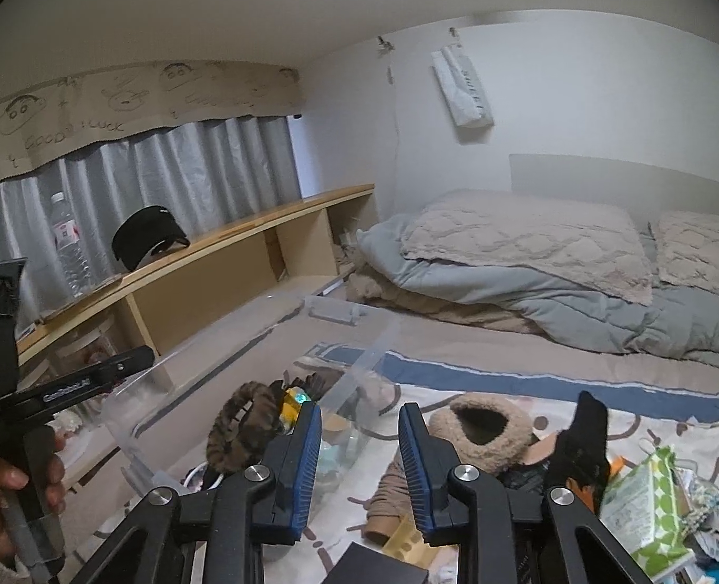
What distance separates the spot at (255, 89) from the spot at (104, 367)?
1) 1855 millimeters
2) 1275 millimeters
2
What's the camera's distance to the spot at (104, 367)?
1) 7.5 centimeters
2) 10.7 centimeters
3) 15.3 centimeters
3
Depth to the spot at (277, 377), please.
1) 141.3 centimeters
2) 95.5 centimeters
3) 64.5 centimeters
3
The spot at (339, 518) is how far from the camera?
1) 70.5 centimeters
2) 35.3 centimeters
2
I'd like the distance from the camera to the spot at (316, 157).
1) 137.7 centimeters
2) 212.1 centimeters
1
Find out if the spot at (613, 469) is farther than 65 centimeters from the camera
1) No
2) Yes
1
